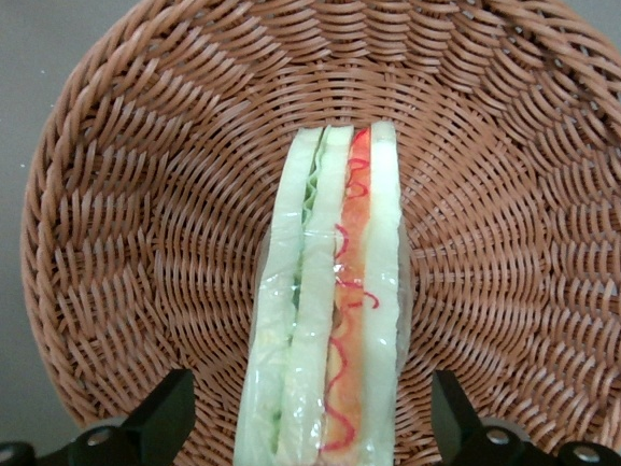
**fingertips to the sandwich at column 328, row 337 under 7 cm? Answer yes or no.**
yes

